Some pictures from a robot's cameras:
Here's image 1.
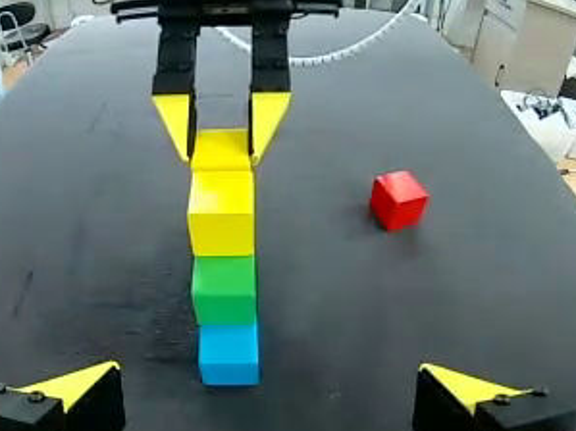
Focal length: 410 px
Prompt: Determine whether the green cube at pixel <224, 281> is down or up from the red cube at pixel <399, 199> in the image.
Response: down

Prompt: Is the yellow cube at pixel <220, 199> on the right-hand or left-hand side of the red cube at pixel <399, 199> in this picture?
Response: left

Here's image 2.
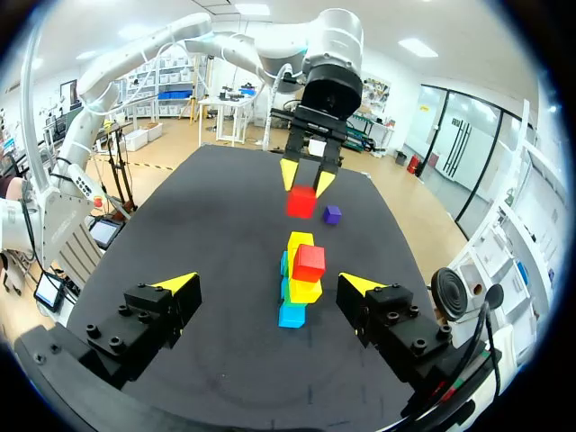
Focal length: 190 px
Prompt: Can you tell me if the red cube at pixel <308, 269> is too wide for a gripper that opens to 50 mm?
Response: no

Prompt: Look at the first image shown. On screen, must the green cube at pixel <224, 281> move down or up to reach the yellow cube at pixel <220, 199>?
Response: up

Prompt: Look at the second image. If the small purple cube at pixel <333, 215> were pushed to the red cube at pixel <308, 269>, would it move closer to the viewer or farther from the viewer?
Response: closer

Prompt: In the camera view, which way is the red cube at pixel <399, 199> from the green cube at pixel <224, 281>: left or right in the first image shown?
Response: right

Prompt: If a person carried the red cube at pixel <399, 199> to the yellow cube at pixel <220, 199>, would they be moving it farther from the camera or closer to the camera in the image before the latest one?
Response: closer

